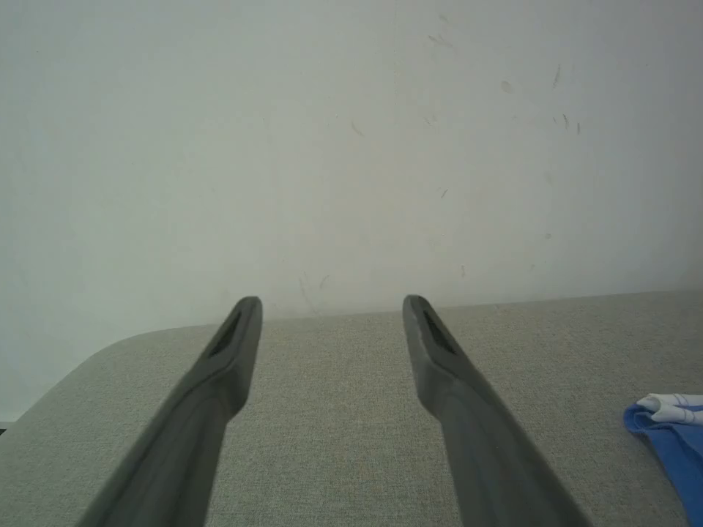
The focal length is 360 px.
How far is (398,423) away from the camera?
28.7cm

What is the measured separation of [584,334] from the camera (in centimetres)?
35.8

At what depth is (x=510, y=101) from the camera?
45.3 centimetres

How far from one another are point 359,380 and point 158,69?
46.3 centimetres

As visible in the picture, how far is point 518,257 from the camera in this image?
55.0 cm

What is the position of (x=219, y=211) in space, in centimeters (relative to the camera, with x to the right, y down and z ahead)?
(-20.0, -7.8, 54.1)

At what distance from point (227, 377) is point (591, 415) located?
289mm

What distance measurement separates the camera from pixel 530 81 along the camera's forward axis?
1.446ft

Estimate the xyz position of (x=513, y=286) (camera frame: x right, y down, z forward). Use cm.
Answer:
(25.6, 3.6, 57.5)

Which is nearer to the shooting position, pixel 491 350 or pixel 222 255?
pixel 491 350

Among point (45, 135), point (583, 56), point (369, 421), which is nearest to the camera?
point (369, 421)

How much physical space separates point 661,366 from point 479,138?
0.321 metres

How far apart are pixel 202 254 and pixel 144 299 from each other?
0.150m

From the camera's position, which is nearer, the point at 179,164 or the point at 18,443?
the point at 18,443

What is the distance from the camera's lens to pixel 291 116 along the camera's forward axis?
475 mm

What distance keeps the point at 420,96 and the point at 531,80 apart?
13.7 centimetres

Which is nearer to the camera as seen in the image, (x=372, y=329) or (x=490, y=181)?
(x=372, y=329)

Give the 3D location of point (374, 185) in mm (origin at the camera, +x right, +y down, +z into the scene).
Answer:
(32, -111, 512)

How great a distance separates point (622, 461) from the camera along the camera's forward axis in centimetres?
22.9

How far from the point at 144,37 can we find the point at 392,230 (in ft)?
1.370

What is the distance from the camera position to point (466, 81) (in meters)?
0.445

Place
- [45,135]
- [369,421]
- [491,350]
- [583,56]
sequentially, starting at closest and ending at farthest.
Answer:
[369,421] → [491,350] → [583,56] → [45,135]

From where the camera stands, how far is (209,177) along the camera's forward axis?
0.517m
